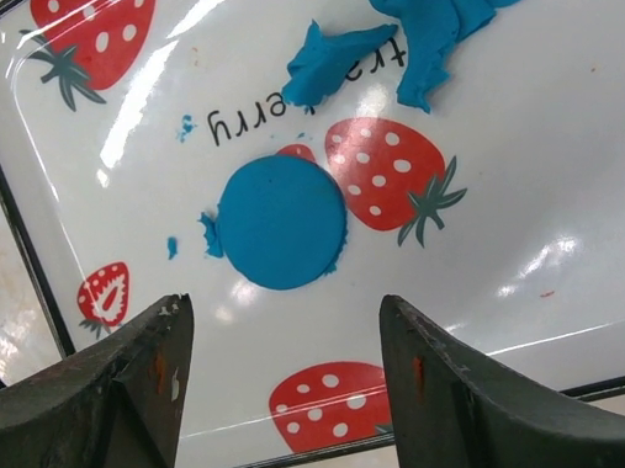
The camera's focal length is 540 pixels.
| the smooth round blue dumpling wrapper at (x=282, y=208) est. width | 2.5 inches |
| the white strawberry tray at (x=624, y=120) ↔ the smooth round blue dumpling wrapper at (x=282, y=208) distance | 5.7 inches |
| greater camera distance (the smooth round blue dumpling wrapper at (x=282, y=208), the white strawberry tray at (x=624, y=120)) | the smooth round blue dumpling wrapper |
